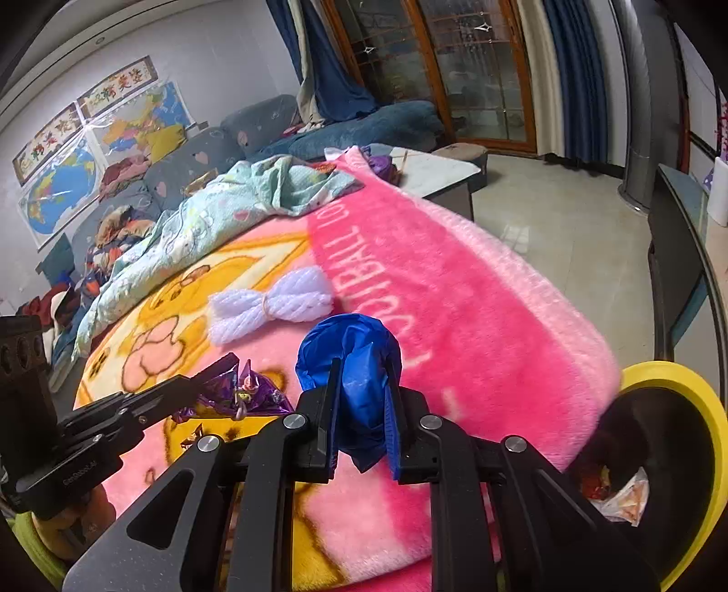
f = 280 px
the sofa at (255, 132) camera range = 231.4 cm.
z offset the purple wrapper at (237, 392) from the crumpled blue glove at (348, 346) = 3.6 cm.
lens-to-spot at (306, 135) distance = 193.2 cm.
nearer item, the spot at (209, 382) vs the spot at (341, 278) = The spot at (209, 382).
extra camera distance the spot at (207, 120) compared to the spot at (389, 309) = 190.9 cm.
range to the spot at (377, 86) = 213.3 cm.
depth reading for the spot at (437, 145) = 207.1 cm.
